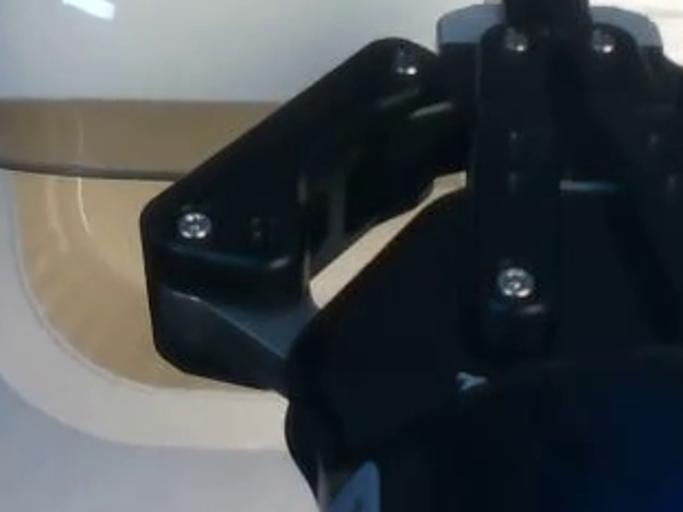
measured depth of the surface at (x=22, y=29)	0.309 m
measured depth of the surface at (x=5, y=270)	0.435 m
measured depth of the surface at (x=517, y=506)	0.122 m
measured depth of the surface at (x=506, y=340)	0.142 m
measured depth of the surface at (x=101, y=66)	0.305 m
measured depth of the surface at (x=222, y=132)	0.304 m
